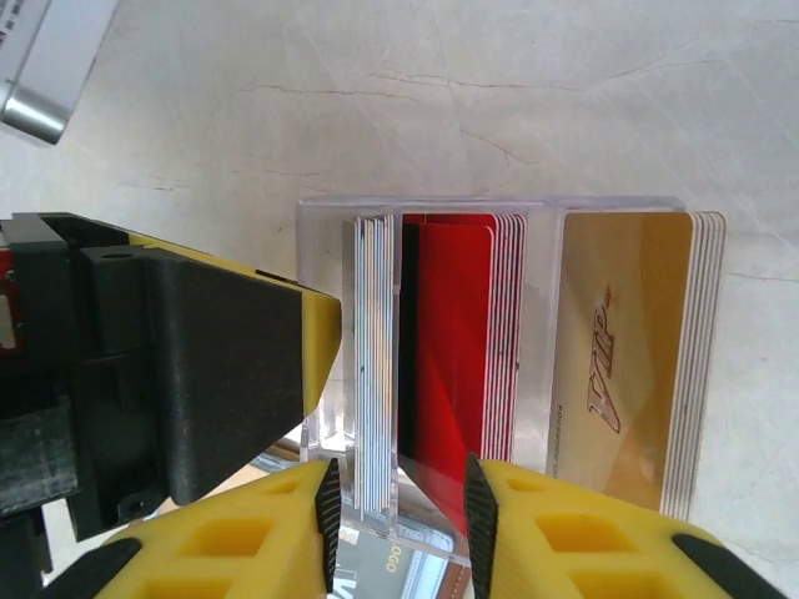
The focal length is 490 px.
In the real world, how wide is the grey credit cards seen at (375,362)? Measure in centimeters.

1.1 centimeters.

